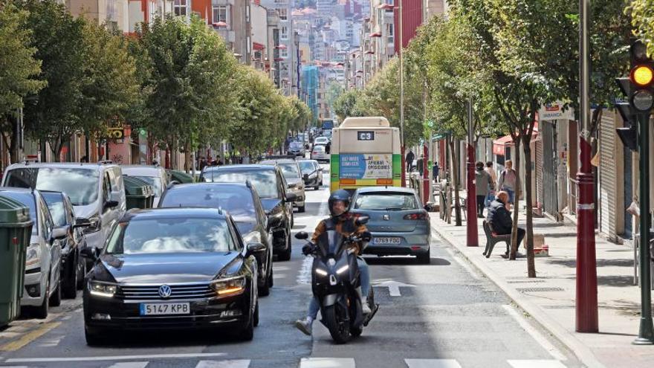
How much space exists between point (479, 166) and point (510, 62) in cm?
2297

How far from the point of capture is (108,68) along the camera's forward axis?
4784 centimetres

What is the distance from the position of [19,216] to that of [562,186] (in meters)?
28.4

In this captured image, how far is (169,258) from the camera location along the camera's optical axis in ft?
50.3

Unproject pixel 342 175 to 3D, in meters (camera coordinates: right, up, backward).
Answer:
(0.50, 0.29, -47.09)

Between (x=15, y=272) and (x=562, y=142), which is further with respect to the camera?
(x=562, y=142)

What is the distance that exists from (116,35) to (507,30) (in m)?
37.2

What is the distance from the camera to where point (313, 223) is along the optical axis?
43281mm

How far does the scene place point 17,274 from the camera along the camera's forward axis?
49.9 ft

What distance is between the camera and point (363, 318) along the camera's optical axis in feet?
50.0

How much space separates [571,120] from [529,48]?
1826 centimetres

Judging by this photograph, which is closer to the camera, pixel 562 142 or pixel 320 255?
pixel 320 255

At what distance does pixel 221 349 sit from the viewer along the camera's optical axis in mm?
14516

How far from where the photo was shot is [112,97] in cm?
4766

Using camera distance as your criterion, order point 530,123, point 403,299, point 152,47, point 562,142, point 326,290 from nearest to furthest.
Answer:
point 326,290
point 403,299
point 530,123
point 562,142
point 152,47

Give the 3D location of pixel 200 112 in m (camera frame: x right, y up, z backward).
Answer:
(-5.59, 3.15, -63.81)

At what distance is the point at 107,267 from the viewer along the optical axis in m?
15.0

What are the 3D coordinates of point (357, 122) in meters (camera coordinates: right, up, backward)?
(1.00, 2.06, -48.31)

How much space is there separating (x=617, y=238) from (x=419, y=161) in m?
45.4

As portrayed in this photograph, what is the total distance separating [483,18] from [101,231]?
746cm

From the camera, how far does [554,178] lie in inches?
1705

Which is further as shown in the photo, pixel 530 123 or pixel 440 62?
pixel 440 62

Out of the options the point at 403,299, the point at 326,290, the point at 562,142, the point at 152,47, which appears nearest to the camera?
the point at 326,290
